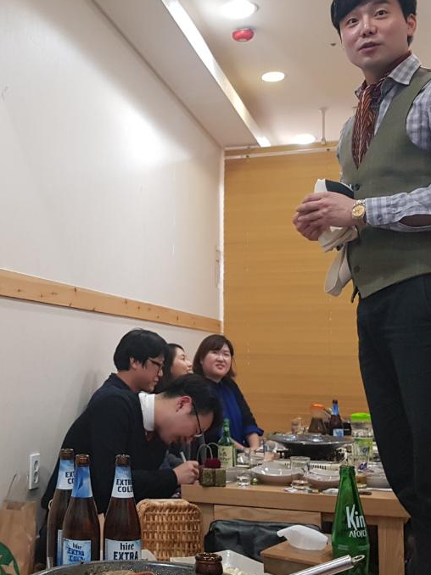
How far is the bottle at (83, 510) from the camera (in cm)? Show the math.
Endpoints: (81, 455), (80, 563)
Actual size ≈ 19.7 cm
Apparent size = √((81 − 80)² + (563 − 455)²) = 108 px
Focal length ≈ 810 px
Depth = focal length × actual size ÷ apparent size = 810 × 19.7 ÷ 108 = 147.8 cm
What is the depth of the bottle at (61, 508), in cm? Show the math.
Endpoints: (68, 449), (48, 568)
Actual size ≈ 23.1 cm
Apparent size = √((68 − 48)² + (568 − 449)²) = 121 px
Depth = focal length × actual size ÷ apparent size = 810 × 23.1 ÷ 121 = 154.6 cm
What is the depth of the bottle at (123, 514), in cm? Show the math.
Endpoints: (123, 454), (122, 560)
Actual size ≈ 19.4 cm
Apparent size = √((123 − 122)² + (560 − 454)²) = 106 px
Depth = focal length × actual size ÷ apparent size = 810 × 19.4 ÷ 106 = 148.2 cm
